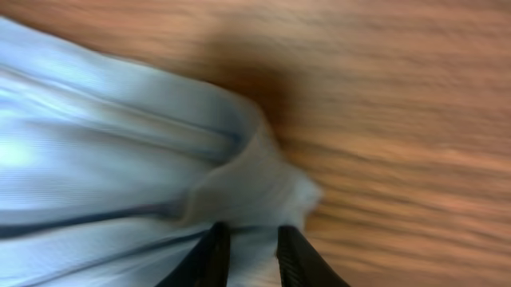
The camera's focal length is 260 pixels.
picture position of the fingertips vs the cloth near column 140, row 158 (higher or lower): lower
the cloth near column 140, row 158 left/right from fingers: left: 1.6 inches
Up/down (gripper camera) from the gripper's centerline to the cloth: up
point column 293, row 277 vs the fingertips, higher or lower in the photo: lower
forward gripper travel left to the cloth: 0.5 inches
